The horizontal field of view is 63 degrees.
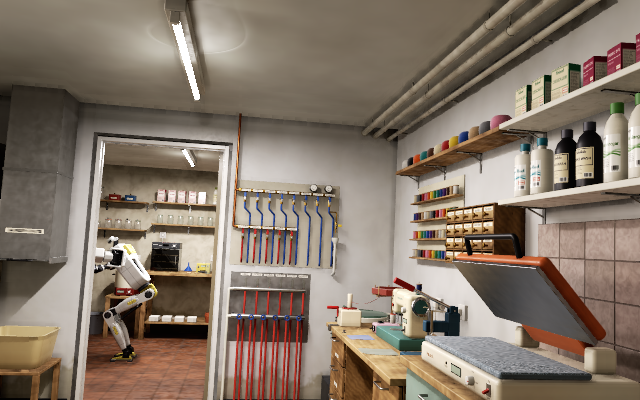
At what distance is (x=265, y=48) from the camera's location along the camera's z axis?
8.774 ft

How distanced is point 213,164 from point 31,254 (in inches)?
136.60

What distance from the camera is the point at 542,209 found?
2.18 m

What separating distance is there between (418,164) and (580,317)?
187.4cm

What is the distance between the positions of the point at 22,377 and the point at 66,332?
42.1cm

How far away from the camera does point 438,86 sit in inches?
113.99

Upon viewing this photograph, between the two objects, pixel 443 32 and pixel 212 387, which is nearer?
pixel 443 32

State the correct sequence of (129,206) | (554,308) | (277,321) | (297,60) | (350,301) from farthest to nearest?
1. (129,206)
2. (277,321)
3. (350,301)
4. (297,60)
5. (554,308)

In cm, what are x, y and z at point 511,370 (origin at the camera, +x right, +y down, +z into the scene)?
(53.3, 47.4, 144.8)

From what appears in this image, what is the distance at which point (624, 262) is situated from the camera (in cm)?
169.7

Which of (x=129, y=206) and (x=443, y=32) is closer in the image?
(x=443, y=32)

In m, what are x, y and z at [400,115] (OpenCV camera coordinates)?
(0.552, -0.579, 3.569)

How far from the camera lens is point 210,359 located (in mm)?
3982

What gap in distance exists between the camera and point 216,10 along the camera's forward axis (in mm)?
2262

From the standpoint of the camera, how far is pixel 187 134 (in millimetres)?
4047

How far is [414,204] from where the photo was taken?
363.2cm

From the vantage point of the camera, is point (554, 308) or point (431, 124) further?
point (431, 124)

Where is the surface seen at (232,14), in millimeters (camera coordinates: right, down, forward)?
(-386, -817, 2294)

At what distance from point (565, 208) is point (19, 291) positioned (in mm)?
3640

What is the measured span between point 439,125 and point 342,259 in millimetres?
1363

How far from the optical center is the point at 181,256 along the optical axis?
7.29 m

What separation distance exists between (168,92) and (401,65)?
5.429ft

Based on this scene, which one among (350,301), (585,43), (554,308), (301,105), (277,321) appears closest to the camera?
(554,308)
